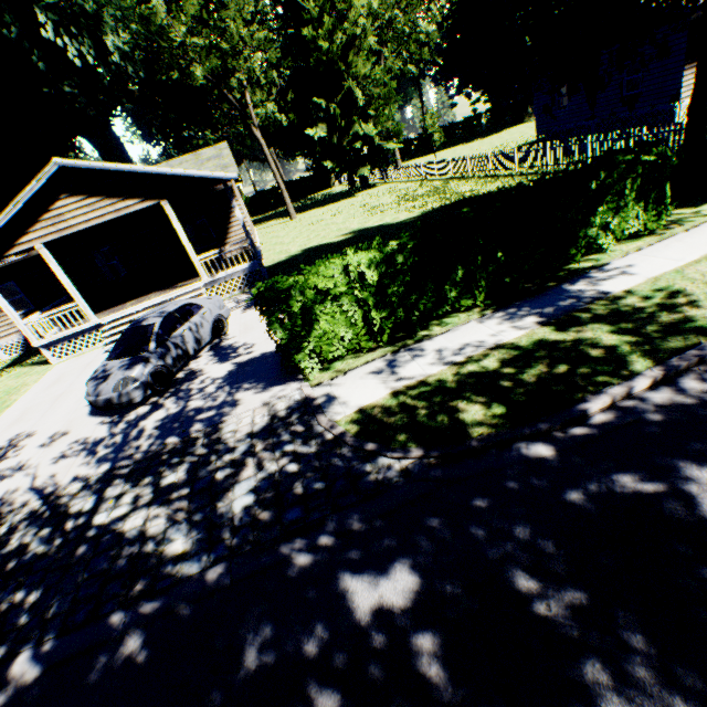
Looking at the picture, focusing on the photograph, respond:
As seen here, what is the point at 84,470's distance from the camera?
7.37 metres

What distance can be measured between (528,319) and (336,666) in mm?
6256

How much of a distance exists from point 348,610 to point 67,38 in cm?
3390

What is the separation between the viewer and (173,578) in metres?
4.47

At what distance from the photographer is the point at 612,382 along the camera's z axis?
4934 millimetres

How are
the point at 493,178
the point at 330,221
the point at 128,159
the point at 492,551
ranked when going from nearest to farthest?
1. the point at 492,551
2. the point at 493,178
3. the point at 330,221
4. the point at 128,159

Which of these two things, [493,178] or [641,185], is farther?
[493,178]

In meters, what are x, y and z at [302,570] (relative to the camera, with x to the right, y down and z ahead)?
(-0.59, 2.49, 4.06)

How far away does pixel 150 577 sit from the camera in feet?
15.1

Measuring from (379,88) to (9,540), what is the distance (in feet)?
127

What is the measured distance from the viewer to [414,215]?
19156 millimetres

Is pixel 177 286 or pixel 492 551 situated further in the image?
pixel 177 286

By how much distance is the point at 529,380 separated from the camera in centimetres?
547

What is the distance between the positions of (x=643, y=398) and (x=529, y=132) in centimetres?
4471

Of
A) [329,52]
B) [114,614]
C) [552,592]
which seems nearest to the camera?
[552,592]

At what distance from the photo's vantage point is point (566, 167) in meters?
8.39

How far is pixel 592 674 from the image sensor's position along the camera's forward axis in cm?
268

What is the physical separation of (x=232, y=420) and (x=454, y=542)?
16.4ft

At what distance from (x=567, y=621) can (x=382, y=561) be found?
1.73 meters

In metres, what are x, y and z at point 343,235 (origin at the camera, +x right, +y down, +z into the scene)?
(-0.61, -6.83, 20.52)

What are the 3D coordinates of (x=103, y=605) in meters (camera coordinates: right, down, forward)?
(-3.15, 3.18, 4.45)

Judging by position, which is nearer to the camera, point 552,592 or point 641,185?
point 552,592

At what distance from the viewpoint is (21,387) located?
1404cm
